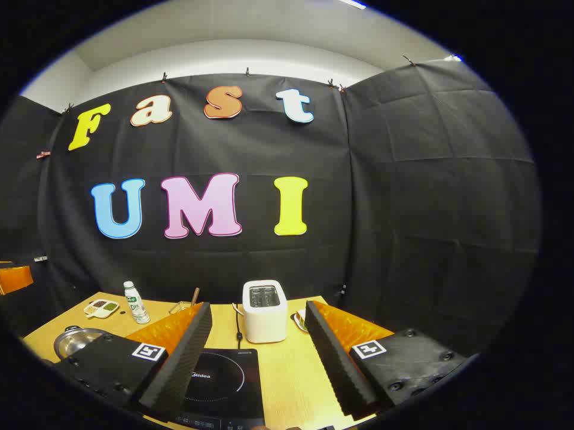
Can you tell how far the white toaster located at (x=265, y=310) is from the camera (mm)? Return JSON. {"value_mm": 453}
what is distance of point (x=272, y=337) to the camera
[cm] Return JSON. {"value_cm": 45.6}
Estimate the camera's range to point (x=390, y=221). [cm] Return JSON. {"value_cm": 84.0}
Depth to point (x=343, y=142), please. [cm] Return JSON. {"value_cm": 107.5}
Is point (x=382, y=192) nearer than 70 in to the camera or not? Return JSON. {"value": true}
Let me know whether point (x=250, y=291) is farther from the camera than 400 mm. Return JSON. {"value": true}
